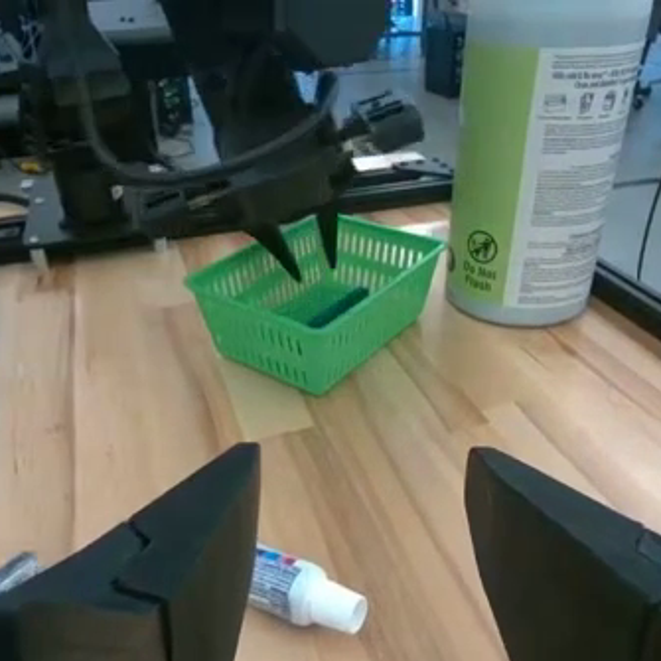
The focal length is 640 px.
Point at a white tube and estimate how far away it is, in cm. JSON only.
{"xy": [296, 592], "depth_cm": 25.2}
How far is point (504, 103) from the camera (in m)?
0.385
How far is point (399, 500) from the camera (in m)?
0.321
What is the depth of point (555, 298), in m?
0.443
